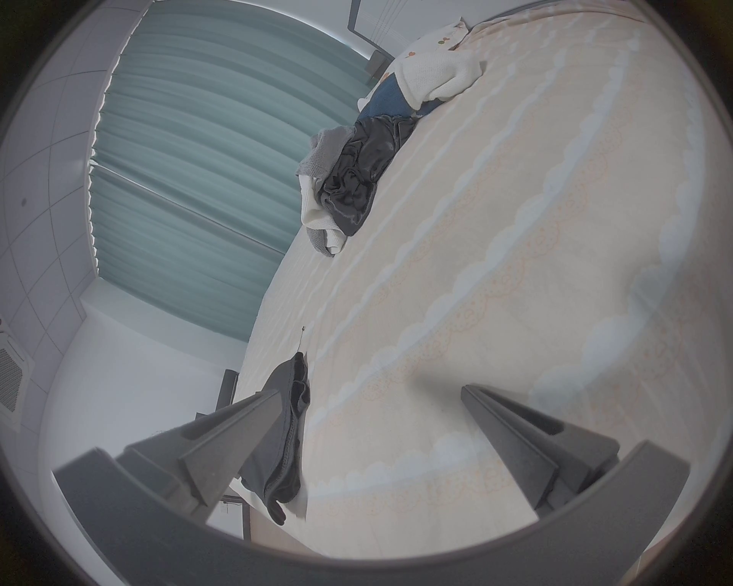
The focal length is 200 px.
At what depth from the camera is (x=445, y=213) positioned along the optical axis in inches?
6.08

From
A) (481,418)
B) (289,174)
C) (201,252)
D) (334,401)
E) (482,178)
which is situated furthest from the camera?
(201,252)

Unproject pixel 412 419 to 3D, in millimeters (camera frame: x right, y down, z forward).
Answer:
(28, 77, 107)

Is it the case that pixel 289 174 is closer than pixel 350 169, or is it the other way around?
pixel 350 169

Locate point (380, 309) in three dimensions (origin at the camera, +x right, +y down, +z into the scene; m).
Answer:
(0.013, 0.014, 0.180)

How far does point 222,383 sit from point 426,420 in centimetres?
286.1

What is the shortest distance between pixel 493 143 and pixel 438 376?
0.19 m

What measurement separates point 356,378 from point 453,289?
0.367ft

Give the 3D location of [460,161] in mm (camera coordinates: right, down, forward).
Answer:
(92, -127, 159)

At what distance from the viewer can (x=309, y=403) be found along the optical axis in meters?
0.22

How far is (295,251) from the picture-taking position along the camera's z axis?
91.4cm

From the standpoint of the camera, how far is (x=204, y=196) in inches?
50.05

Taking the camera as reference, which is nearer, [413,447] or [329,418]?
[413,447]

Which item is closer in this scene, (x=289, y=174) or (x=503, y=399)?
(x=503, y=399)

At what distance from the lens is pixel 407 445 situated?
0.328 feet

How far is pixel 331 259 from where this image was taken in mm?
366

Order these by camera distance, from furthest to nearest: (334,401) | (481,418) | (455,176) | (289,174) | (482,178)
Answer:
(289,174), (334,401), (455,176), (482,178), (481,418)

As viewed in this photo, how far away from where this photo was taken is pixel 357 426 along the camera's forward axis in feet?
0.46

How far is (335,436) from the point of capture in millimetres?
156

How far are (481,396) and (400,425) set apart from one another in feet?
0.20

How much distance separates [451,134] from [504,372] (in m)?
0.26

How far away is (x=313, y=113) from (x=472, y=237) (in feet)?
5.29

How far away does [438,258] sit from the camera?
14.4 cm
